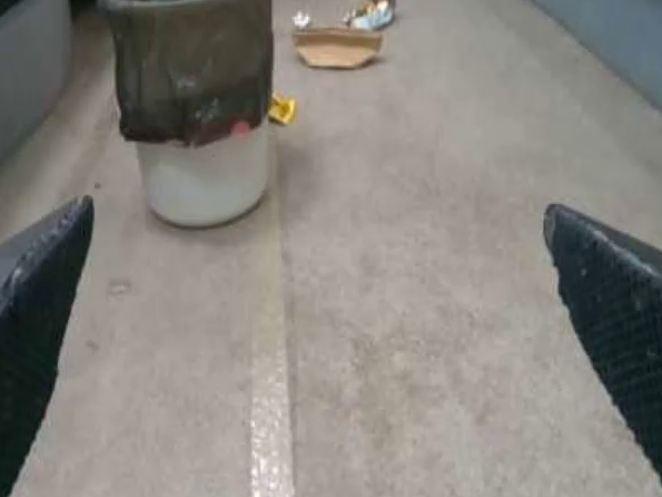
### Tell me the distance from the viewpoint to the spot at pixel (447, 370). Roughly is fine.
59cm

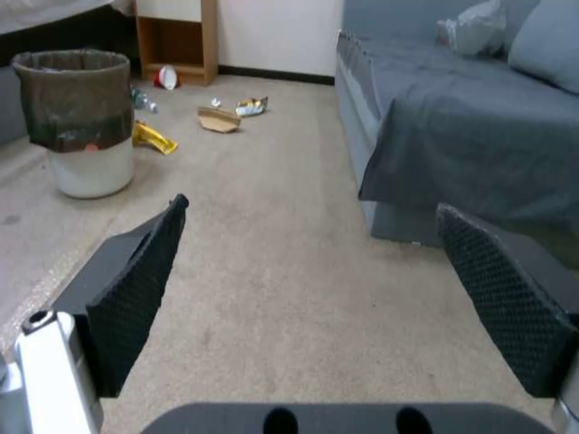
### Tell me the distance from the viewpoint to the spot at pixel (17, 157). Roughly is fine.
94cm

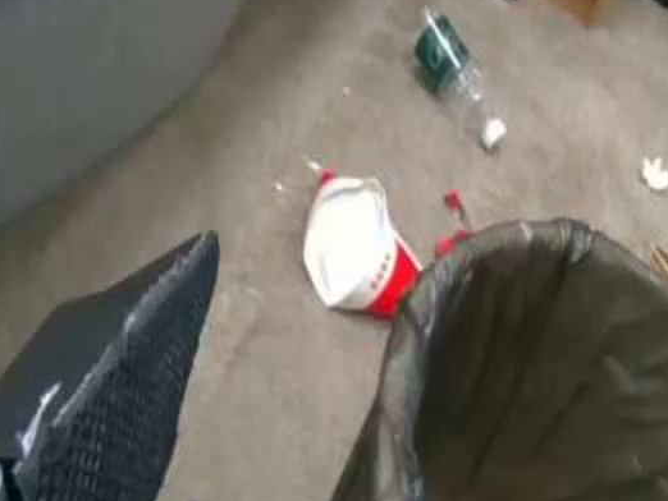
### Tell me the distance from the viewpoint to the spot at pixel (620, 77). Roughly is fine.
104cm

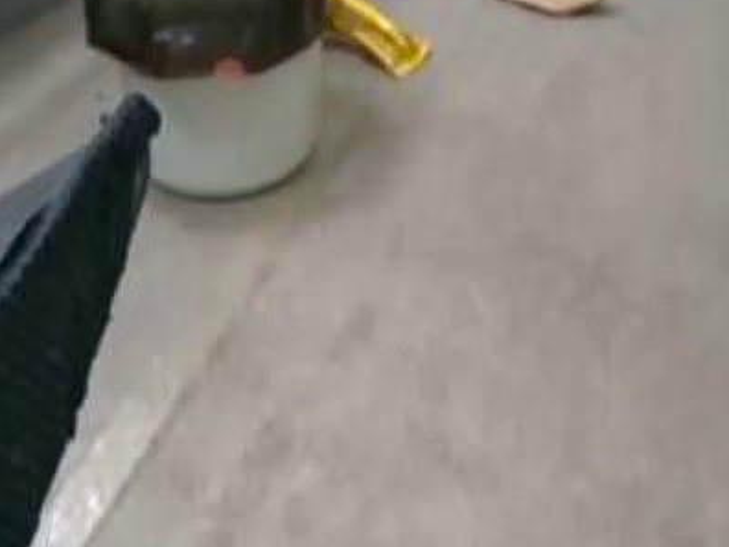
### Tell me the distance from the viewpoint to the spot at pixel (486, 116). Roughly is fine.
103cm

